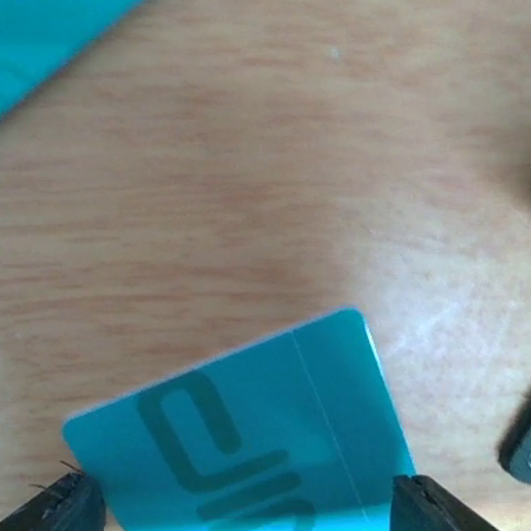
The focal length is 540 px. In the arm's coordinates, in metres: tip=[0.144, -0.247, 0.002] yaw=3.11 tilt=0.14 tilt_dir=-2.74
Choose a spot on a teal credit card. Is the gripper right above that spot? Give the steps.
Teal credit card: at (245, 469)
Where the gripper would land: (245, 498)
Gap right in the picture ~ 0.000 m
Gap up in the picture ~ 0.006 m
Picture right, in the arm's axes = (cos(yaw), sin(yaw)) = (cos(3.11), sin(3.11)) = (-1.000, 0.032)
Picture up, in the arm's axes = (-sin(yaw), cos(yaw)) = (-0.032, -1.000)
Move = gap right * picture right + gap up * picture up = 0.000 * (-1.000, 0.032) + 0.006 * (-0.032, -1.000) = (0.000, -0.006) m
New position = tip + move = (0.144, -0.247) + (0.000, -0.006) = (0.144, -0.253) m
Length of the move = sqrt(0.000**2 + (-0.006)**2) = 0.006 m
Lined up (within 0.02 m)? 0.006 < 0.02, so yes
